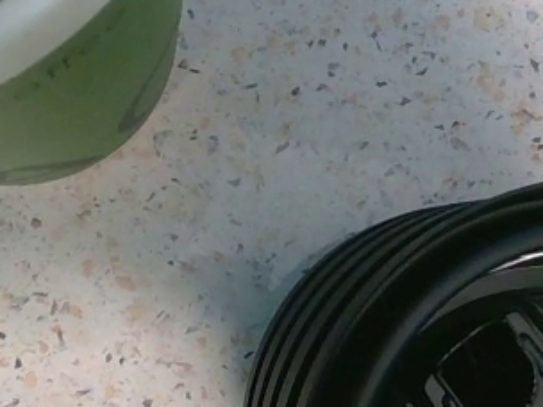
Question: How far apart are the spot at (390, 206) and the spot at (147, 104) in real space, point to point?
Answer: 6.2 cm.

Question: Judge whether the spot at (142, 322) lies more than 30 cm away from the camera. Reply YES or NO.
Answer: NO.

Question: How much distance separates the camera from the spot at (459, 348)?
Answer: 11.1 cm.

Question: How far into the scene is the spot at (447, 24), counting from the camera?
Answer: 17.1 cm.

